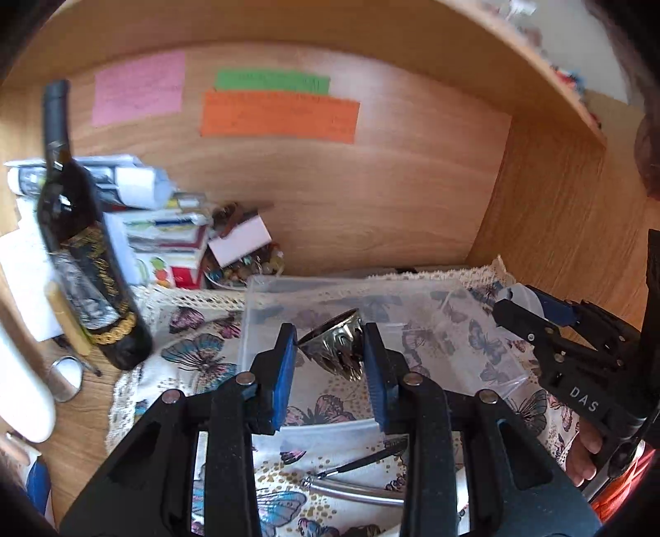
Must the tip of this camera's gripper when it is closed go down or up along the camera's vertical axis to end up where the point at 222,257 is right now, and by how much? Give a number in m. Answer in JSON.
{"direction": "up", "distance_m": 0.046}

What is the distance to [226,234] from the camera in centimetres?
27.3

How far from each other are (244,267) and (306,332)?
110 millimetres

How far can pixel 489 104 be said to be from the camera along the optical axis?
318 millimetres

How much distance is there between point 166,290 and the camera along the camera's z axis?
239 mm

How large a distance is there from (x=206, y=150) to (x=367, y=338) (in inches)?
12.16

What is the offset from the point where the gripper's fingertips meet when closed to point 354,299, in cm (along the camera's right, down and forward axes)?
(3.4, 1.1, 22.3)

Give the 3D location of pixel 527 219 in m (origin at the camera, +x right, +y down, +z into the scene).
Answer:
(0.359, -0.085, 0.353)

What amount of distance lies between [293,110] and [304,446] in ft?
1.222

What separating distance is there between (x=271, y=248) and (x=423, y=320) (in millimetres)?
238

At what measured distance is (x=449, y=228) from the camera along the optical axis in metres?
0.459

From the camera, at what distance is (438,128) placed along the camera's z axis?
335mm

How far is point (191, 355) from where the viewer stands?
22.5 centimetres

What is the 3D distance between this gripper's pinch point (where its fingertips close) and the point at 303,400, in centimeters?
13.2

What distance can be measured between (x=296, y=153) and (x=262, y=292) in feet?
0.617

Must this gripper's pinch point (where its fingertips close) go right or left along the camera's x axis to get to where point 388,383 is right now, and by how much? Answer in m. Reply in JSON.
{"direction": "right", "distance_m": 0.019}

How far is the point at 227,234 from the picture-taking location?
275mm

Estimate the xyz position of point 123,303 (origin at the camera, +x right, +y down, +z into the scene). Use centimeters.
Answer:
(-19.9, 3.6, 18.1)

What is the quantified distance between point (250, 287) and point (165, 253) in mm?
102

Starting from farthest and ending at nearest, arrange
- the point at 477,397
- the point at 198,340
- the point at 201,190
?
the point at 201,190
the point at 198,340
the point at 477,397

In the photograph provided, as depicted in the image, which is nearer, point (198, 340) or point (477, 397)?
point (477, 397)

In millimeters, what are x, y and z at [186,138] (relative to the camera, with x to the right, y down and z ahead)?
(-187, -167, 259)

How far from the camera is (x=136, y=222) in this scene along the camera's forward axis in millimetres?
201

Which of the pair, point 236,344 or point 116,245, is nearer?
point 116,245

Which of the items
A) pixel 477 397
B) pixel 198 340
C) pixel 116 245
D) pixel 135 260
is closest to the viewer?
pixel 477 397

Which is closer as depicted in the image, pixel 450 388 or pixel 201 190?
pixel 450 388

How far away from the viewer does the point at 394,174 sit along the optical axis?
36.9 cm
